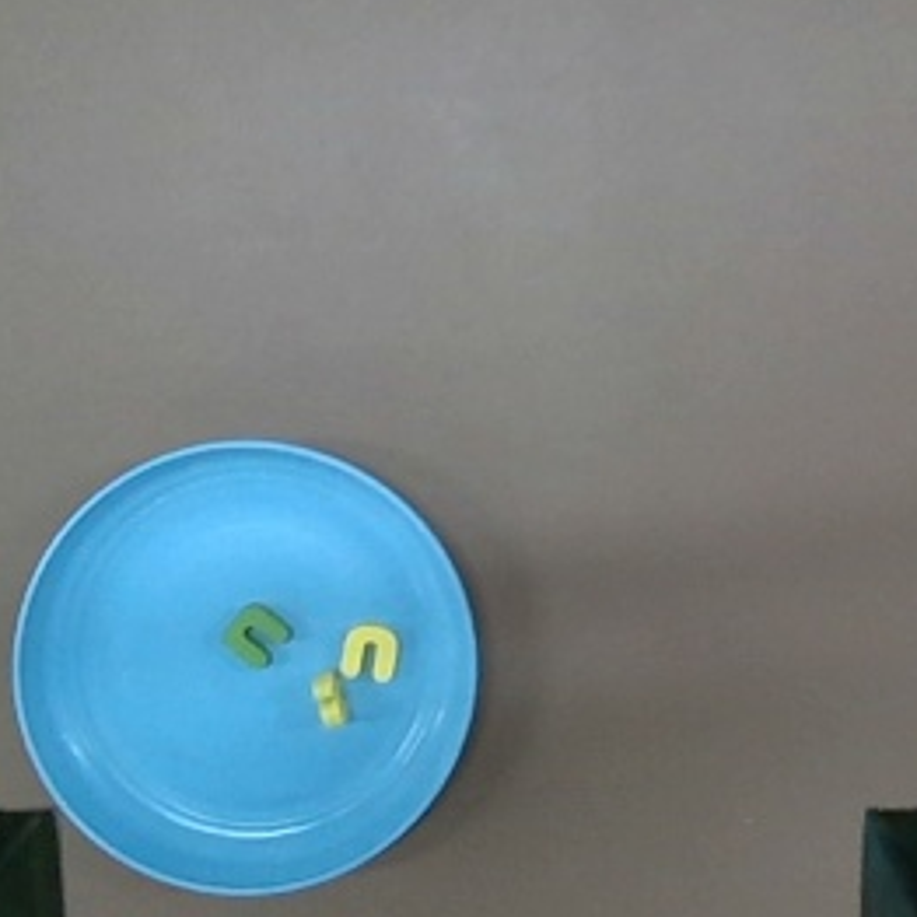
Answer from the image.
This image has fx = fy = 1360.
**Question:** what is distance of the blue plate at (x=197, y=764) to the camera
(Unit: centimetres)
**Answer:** 59.9 cm, roughly.

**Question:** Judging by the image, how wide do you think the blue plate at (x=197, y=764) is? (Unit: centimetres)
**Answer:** The blue plate at (x=197, y=764): about 19.9 cm.

